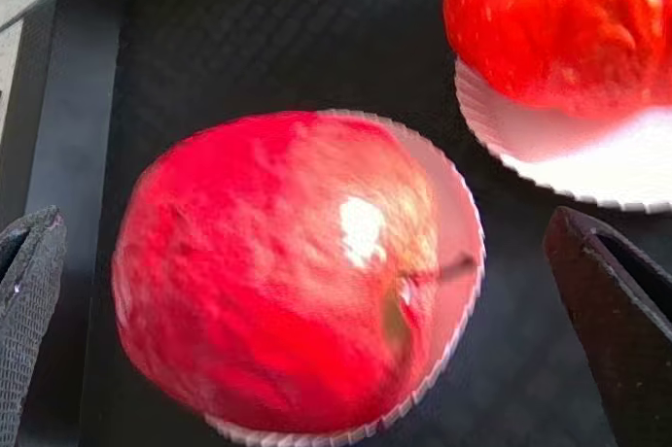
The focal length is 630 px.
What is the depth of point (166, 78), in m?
0.283
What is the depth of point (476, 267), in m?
0.164
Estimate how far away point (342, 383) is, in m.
0.128
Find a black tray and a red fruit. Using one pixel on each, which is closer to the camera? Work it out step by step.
Black tray: at (243, 8), depth ~ 27.3 cm
Red fruit: at (278, 239), depth ~ 12.3 cm
Compare the depths: 12.3 < 27.3
Closer to the camera: red fruit
